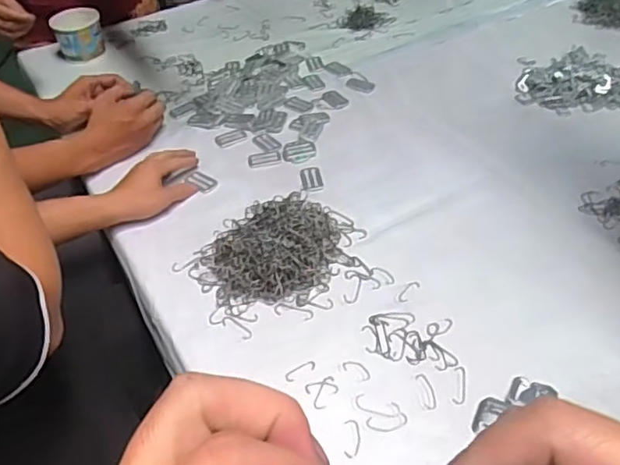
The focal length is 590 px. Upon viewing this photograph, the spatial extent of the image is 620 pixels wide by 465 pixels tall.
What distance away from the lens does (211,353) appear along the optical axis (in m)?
0.626

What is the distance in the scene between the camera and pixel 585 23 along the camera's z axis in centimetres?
111.6

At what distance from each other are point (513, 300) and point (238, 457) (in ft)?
1.900

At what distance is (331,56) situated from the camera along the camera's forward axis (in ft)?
3.592

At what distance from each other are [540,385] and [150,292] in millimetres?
440

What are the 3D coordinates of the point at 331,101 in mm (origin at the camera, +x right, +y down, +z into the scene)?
(35, -217, 974)

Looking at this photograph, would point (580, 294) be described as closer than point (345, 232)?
Yes

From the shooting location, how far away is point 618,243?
71.4 cm

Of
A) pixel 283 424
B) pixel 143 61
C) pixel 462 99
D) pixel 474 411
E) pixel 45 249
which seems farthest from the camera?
pixel 143 61

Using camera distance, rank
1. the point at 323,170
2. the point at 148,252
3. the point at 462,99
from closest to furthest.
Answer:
the point at 148,252 < the point at 323,170 < the point at 462,99

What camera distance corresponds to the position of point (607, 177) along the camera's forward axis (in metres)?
0.795

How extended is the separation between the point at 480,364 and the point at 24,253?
43.9 centimetres

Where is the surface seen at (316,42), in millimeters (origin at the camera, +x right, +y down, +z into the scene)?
(12, -370, 1140)

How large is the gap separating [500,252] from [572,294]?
94mm

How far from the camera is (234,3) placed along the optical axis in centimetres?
130.4

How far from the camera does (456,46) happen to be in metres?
1.089

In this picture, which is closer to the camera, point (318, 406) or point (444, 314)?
point (318, 406)

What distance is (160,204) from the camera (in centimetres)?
79.6

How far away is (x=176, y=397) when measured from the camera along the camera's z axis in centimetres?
15.3

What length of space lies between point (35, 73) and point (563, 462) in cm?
122.2

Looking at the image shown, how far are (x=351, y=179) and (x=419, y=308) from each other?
238 mm

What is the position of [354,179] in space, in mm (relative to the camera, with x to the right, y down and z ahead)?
(62, -74, 820)

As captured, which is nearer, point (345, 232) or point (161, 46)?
point (345, 232)
